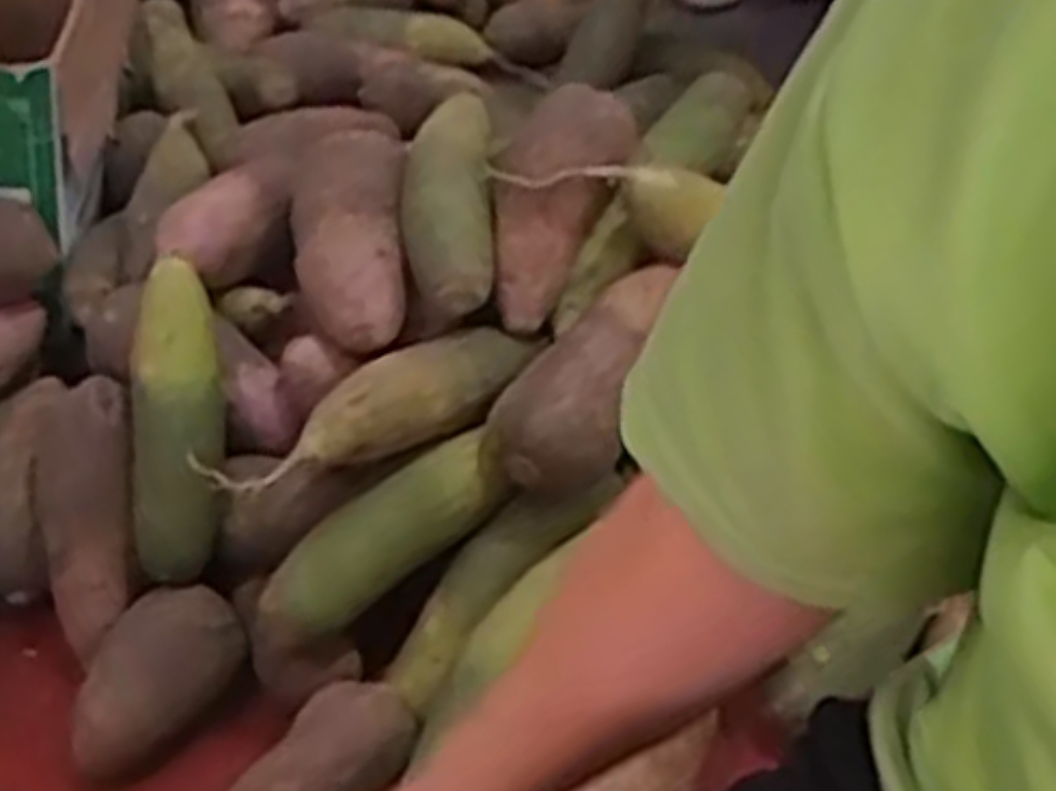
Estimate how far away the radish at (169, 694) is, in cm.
82.8
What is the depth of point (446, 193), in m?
0.85
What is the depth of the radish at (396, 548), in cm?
81.1
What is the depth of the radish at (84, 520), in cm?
85.4
